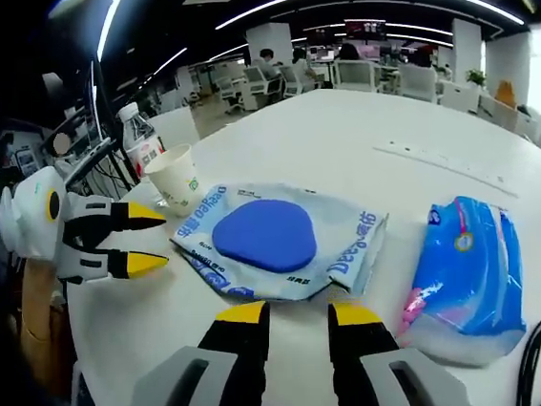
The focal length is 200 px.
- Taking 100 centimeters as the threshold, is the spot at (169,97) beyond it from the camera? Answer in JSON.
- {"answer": true}
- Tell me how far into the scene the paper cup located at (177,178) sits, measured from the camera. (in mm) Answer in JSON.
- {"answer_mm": 242}
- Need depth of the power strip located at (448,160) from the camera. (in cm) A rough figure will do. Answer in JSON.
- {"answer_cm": 24}
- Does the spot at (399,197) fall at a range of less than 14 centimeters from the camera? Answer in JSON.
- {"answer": false}
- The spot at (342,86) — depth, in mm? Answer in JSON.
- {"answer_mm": 2031}
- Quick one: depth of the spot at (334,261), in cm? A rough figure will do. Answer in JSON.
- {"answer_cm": 14}
